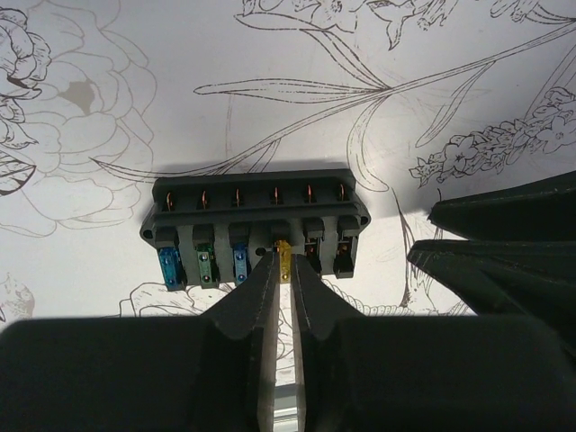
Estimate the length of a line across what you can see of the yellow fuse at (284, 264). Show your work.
Real span ≈ 2.0 cm
Opposite edges: (284, 240), (284, 283)
Apparent span = 283 − 240 = 43 px
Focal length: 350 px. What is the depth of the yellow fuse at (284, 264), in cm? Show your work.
Distance from the camera = focal length × real span / apparent span = 350 × 2.0 / 43 = 16.3 cm
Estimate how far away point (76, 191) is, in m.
0.162
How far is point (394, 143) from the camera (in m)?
0.168
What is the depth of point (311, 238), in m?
0.154
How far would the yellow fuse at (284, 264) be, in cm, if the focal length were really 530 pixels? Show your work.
Distance from the camera = focal length × real span / apparent span = 530 × 2.0 / 43 = 24.7 cm
